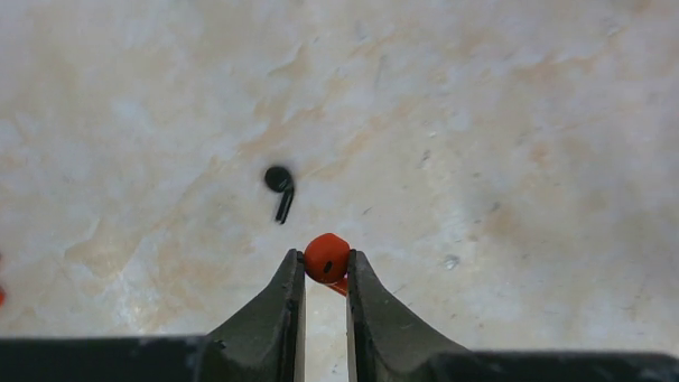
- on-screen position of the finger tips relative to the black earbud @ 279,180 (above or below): Below
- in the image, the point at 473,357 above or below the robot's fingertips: Below
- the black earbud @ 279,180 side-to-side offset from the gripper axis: Left: 2.8 centimeters
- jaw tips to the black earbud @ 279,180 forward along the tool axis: 8.5 centimeters
